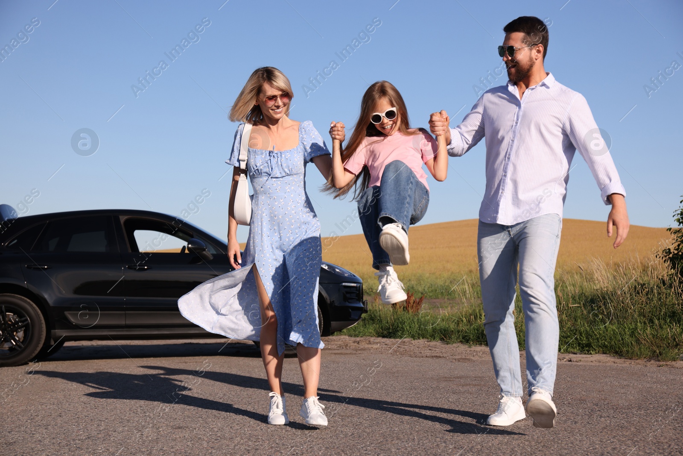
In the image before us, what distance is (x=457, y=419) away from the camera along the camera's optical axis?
14.1ft

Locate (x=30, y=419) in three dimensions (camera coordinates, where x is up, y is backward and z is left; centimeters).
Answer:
(-137, -457, 223)

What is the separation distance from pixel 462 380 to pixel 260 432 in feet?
8.47

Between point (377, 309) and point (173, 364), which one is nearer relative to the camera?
point (173, 364)

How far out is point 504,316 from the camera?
13.4 feet

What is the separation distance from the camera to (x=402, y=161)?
400 centimetres

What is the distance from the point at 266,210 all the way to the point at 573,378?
3.58m

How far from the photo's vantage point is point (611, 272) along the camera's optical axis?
443 inches

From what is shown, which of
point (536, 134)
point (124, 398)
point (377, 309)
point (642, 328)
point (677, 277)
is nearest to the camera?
point (536, 134)

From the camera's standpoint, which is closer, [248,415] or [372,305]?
[248,415]

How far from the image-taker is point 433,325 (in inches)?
390

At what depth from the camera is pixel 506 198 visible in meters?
3.93

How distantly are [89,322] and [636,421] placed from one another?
5986 millimetres

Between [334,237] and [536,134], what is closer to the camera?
[536,134]

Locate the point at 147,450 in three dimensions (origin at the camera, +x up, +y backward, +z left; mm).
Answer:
(-1263, -3635, 1102)

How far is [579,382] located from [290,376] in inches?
109

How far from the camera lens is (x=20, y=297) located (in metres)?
7.48

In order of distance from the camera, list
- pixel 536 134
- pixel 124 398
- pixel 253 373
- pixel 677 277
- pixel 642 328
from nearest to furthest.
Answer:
pixel 536 134, pixel 124 398, pixel 253 373, pixel 642 328, pixel 677 277

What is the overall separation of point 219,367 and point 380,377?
190cm

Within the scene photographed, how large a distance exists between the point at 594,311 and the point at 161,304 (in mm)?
5997

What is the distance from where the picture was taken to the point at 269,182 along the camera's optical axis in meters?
4.27

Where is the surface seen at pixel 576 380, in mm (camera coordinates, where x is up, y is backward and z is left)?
(-1412, -5934, -2179)

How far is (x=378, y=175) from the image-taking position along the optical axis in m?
4.03
